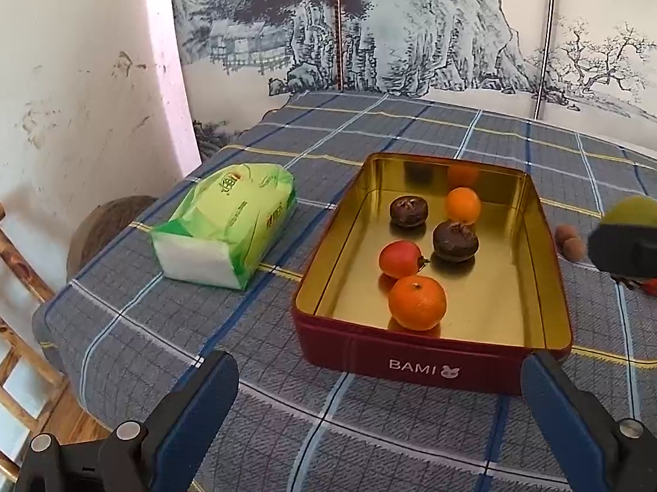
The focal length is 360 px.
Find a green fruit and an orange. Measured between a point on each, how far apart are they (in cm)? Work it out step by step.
Green fruit: at (636, 211), depth ≈ 11.3 cm
Orange: at (416, 300), depth ≈ 23.8 cm
Gap across the image ≈ 8.9 cm
Depth gap = 23.8 - 11.3 = 12.5 cm
Distance = √(gap across the image² + depth gap²) = √(8.9² + 12.5²) = 15.3 cm
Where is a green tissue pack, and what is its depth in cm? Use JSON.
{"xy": [215, 239], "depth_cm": 25.7}
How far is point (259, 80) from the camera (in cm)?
83.7
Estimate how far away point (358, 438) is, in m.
0.192
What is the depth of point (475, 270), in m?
0.308
